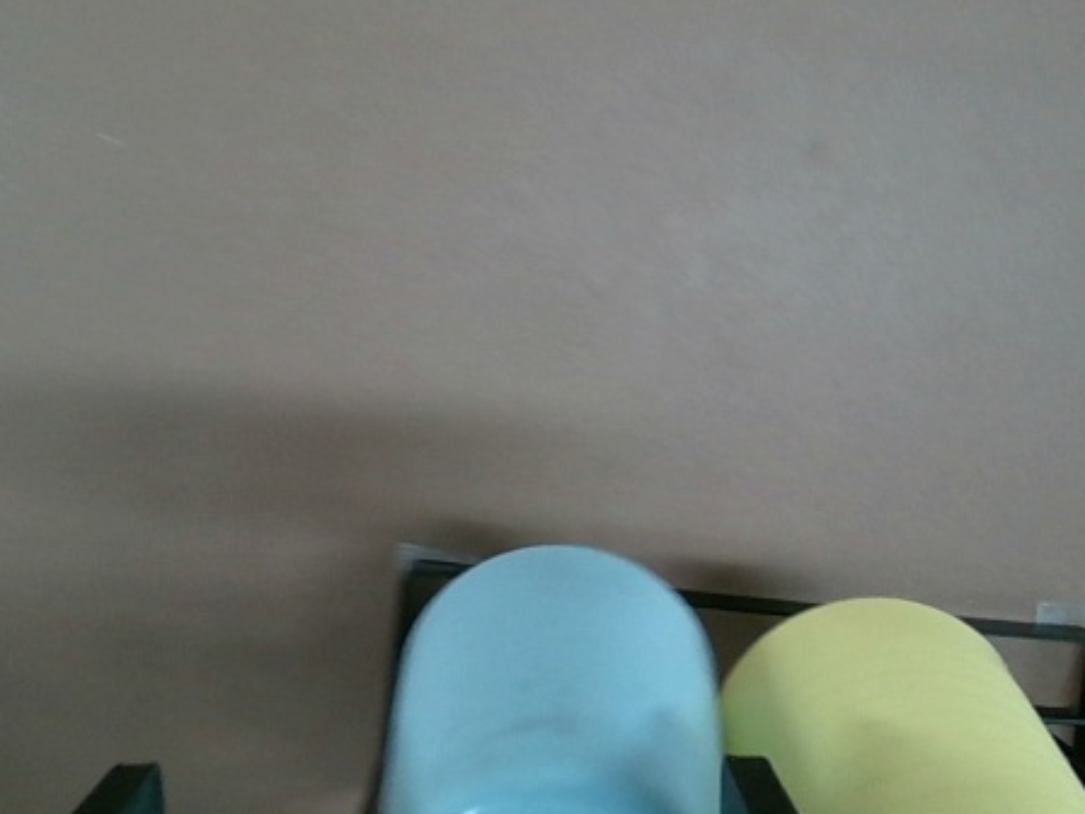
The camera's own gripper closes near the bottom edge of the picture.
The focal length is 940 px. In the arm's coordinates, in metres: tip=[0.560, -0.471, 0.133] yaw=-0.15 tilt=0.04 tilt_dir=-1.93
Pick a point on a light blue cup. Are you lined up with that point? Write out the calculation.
Light blue cup: at (550, 798)
Going straight down, the gripper lands at: (447, 777)
Offset right in the image: about 0.018 m
Offset up in the image: about 0.003 m
Image right, in the arm's axes = (cos(yaw), sin(yaw)) = (cos(-0.15), sin(-0.15)) = (0.989, -0.149)
Image up, in the arm's axes = (-sin(yaw), cos(yaw)) = (0.149, 0.989)
Move = offset right * image right + offset up * image up = 0.018 * (0.989, -0.149) + 0.003 * (0.149, 0.989) = (0.018, 0.000) m
New position = tip + move = (0.560, -0.471) + (0.018, 0.000) = (0.578, -0.471) m
Length of the move = sqrt(0.018^2 + 0.000^2) = 0.018 m
Lined up (within 0.02 m)? 0.018 < 0.02, so yes
